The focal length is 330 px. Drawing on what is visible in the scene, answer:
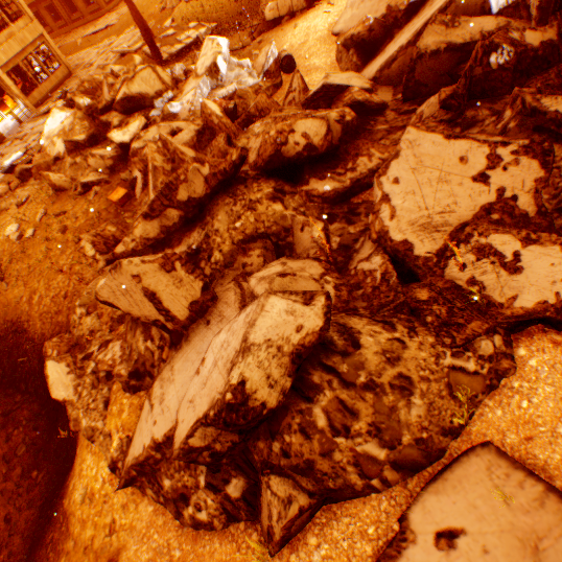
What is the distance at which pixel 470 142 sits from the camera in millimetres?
4300

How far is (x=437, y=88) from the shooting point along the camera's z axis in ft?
22.2

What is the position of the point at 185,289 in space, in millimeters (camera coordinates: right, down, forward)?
(-1271, 130, 4342)

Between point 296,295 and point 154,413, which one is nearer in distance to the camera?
point 296,295

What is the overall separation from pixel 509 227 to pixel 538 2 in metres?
4.65

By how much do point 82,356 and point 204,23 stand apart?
69.6ft

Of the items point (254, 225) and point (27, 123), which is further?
point (27, 123)

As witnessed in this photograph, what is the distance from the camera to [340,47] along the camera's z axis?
10.2 metres

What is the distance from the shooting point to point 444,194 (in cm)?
418

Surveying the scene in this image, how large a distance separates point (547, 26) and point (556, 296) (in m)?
4.58

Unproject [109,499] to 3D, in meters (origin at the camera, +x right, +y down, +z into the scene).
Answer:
(-2.44, 3.10, 4.42)

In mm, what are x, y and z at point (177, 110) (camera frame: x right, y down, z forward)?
(-3138, -5063, 10144)

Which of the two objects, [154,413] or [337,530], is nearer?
[337,530]

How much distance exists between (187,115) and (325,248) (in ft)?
24.8

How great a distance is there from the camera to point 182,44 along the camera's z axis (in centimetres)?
1839

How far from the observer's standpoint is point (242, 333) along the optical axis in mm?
3004

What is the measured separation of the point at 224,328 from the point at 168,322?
1.26 m

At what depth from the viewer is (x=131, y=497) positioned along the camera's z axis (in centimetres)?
416

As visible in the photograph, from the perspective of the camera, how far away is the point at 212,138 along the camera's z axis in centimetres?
841

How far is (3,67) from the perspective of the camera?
2070 cm

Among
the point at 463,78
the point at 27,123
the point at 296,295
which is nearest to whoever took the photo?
the point at 296,295

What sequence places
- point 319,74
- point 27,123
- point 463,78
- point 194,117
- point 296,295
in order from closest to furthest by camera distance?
1. point 296,295
2. point 463,78
3. point 194,117
4. point 319,74
5. point 27,123

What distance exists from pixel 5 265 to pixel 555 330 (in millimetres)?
12533
